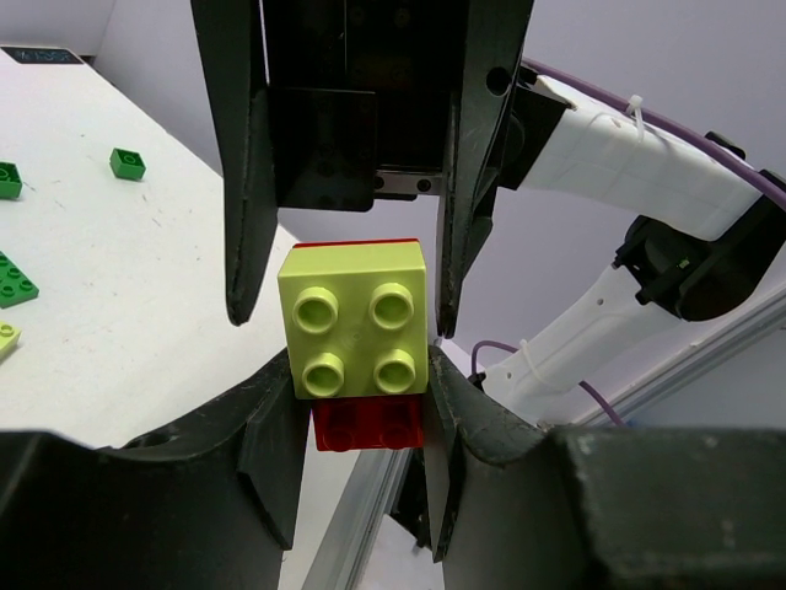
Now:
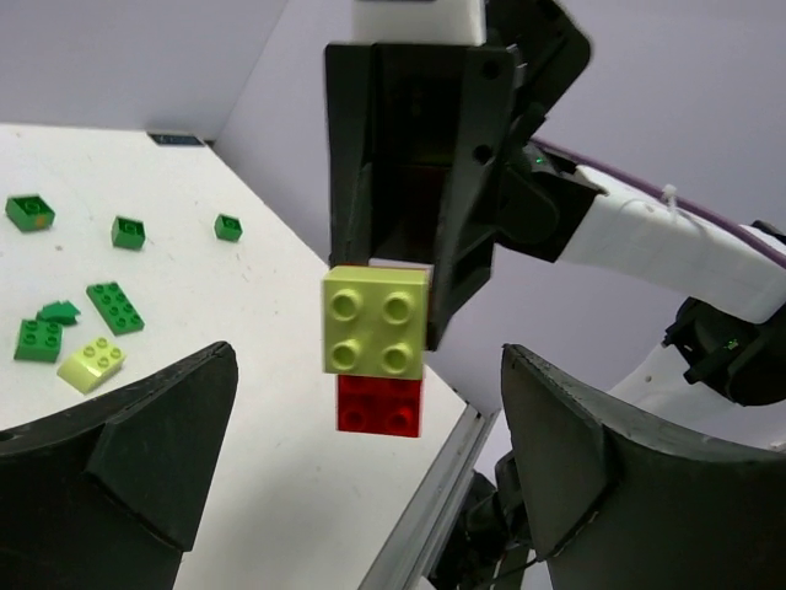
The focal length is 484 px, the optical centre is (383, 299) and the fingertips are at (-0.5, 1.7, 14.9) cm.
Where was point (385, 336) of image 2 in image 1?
[376, 343]
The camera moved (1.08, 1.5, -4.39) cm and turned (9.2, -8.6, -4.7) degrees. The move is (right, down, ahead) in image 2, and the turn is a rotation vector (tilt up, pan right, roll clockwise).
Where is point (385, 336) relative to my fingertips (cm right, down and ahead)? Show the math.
Same point in image 1: (376, 343)
Lens distortion: small
Without the rotation = (376, 343) rotated by (-9.2, 8.6, 4.7) degrees = (443, 426)
Shift in y = 426 - 336 = 90 px
Pixels from centre = 426 - 299 = 127 px
Depth = (focal length · move down - pixels from centre · move ahead) / shift = (484 · 1.5 - 127 · (-4.39)) / 90 = (726 - (-557.53)) / 90 = 1283.53 / 90 = 14.3 cm
Right of the camera = (x - centre x) · depth / focal length = (385 - 383) · 14.3 / 484 = 0.1 cm
Down from the camera = (y - centre y) · depth / focal length = (336 - 299) · 14.3 / 484 = 1.1 cm
From the fingertips = (right, down, depth) - fingertips = (0.1, 1.1, 14.3) - (-0.5, 1.7, 14.9) = (0.6, -0.6, -0.6) cm
Would the fingertips close on that exact spot? yes
